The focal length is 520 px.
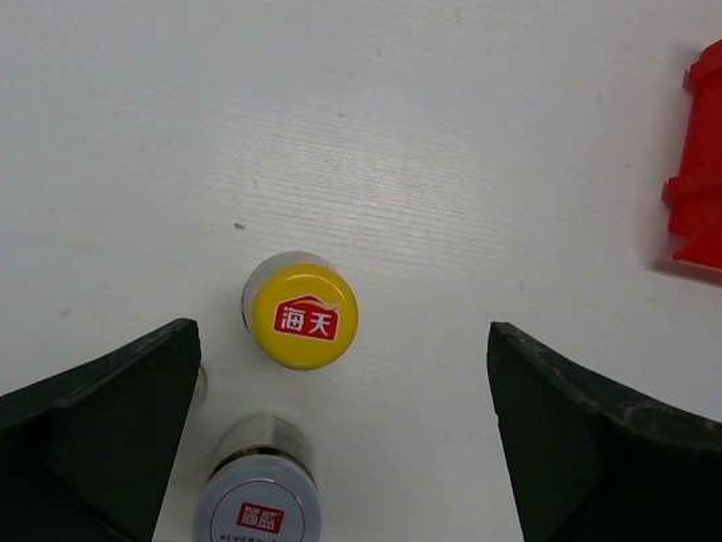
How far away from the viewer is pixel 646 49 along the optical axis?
1.274 feet

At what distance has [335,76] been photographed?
1.153ft

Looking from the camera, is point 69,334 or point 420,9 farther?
point 420,9

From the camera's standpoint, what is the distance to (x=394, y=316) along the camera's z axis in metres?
0.352

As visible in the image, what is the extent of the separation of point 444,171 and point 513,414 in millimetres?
260

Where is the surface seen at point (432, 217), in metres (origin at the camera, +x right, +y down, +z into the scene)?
(0.049, -0.036, 0.359)

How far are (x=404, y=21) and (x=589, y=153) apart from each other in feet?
0.532

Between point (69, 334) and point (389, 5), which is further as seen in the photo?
point (389, 5)

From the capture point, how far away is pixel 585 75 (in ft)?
1.247

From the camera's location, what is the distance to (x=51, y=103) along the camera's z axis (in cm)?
32.3

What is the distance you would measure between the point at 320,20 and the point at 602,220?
243 millimetres

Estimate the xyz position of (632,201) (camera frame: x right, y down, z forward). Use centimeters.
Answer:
(19.9, -5.1, 38.2)

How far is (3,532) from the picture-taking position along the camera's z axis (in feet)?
0.229

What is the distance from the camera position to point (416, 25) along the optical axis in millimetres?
361

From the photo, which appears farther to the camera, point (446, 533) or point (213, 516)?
point (446, 533)

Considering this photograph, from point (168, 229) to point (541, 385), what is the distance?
0.282 m

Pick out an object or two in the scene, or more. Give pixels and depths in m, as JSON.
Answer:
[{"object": "yellow-capped bottle", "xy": [300, 313], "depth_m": 0.158}, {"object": "silver-lidded jar", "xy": [259, 522], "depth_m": 0.243}]

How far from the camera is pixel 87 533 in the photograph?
0.296 feet
